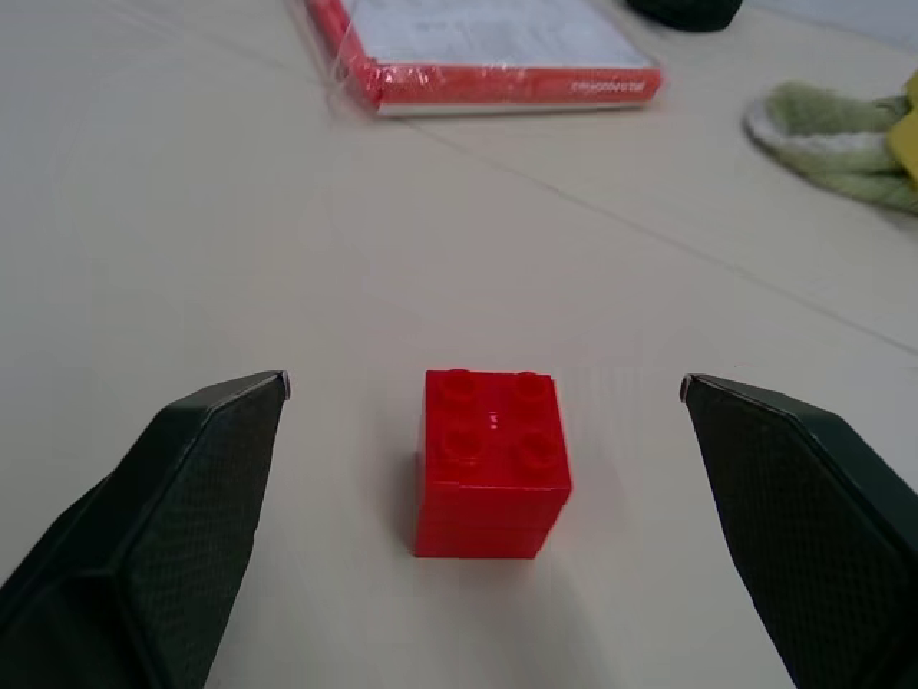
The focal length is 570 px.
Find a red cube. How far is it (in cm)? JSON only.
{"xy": [491, 460], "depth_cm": 12.5}
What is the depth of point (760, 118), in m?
0.358
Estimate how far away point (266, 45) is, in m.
0.313
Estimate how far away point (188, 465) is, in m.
0.065
